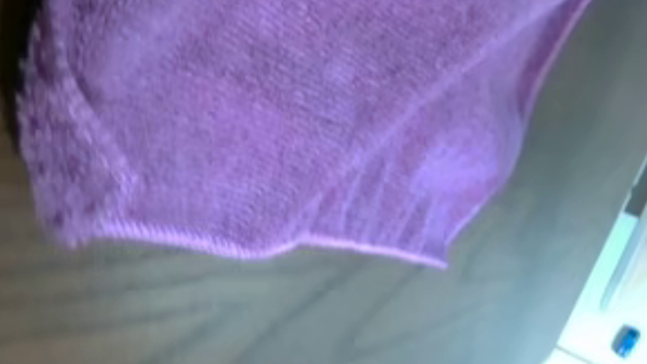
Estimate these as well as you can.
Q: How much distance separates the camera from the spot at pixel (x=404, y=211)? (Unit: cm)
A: 30.8
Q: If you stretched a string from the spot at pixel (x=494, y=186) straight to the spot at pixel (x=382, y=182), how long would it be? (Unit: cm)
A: 10.5
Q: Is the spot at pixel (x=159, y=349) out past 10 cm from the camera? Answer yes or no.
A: yes
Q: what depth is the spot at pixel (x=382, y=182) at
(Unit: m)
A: 0.276
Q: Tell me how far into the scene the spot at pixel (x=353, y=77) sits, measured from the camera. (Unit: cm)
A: 20.8
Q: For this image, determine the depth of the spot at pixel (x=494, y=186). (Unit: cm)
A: 36.4
